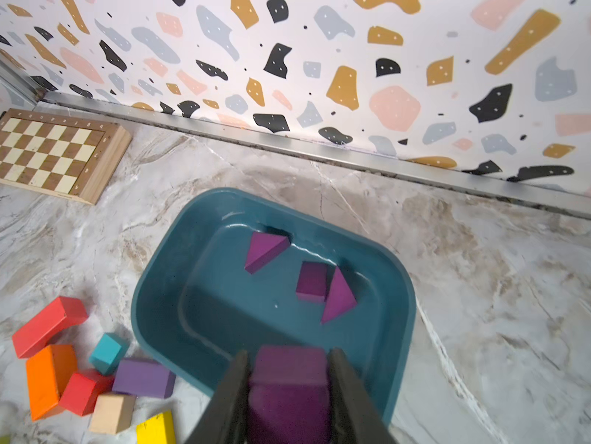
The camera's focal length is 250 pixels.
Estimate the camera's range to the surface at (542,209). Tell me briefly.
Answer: Roughly 29.1 cm.
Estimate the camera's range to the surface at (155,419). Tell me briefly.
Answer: Roughly 24.3 cm.
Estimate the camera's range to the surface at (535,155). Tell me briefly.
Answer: Roughly 28.7 cm.
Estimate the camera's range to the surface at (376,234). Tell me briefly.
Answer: Roughly 30.1 cm.
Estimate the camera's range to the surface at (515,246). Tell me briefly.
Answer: Roughly 27.9 cm.
